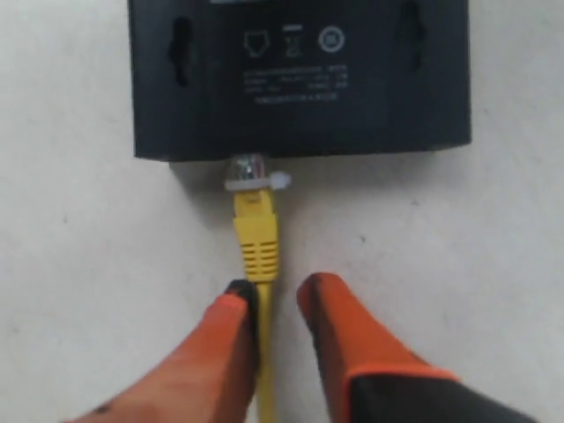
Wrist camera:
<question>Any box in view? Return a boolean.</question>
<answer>true</answer>
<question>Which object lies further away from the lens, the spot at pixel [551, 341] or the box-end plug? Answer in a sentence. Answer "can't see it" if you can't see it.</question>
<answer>The spot at pixel [551, 341] sits farther back.</answer>
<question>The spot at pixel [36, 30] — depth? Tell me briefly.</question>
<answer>Estimated at 13.9 cm.</answer>
